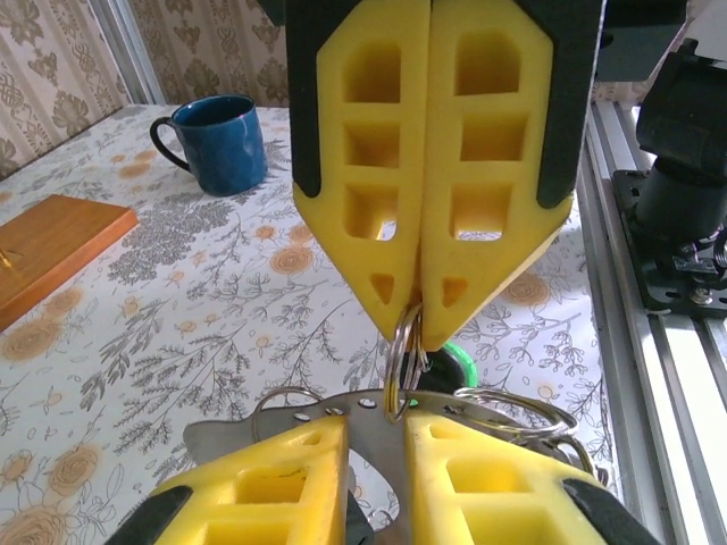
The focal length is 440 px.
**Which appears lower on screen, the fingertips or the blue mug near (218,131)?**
the fingertips

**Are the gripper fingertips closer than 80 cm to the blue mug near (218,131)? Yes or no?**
yes

